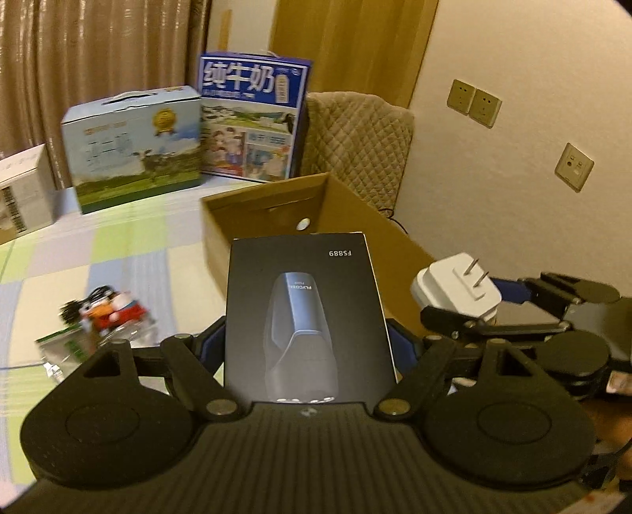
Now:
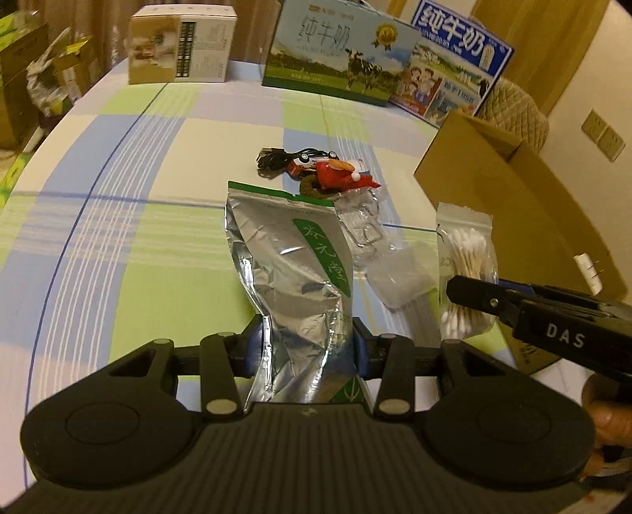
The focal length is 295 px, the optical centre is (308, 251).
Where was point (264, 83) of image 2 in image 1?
[83, 211]
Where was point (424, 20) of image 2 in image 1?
[207, 80]
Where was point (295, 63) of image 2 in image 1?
[97, 185]
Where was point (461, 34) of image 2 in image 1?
[247, 76]
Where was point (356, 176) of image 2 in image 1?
[113, 317]
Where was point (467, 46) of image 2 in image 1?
[258, 87]
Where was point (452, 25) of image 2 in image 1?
[236, 71]
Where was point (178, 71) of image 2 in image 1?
[17, 228]
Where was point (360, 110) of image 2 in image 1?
[168, 204]
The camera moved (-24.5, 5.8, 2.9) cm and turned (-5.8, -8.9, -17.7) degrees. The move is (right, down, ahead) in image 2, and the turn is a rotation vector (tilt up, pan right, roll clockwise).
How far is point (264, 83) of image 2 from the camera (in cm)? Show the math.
Same point in image 1: (83, 211)
Lens distortion: too large to triangulate
Depth by eye ~ 47.4 cm
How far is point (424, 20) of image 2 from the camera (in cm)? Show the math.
Same point in image 1: (207, 80)
Lens distortion: too large to triangulate
Depth by eye ~ 43.6 cm
